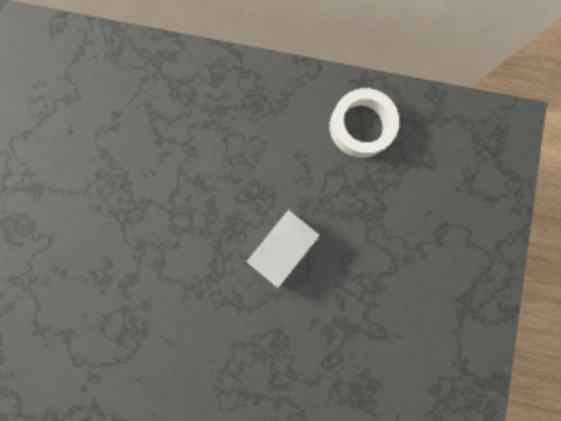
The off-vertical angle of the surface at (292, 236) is 90 deg.
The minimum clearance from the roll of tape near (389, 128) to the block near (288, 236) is 14.5 cm.
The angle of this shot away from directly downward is 5 deg.
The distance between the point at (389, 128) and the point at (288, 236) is 24.7 cm.
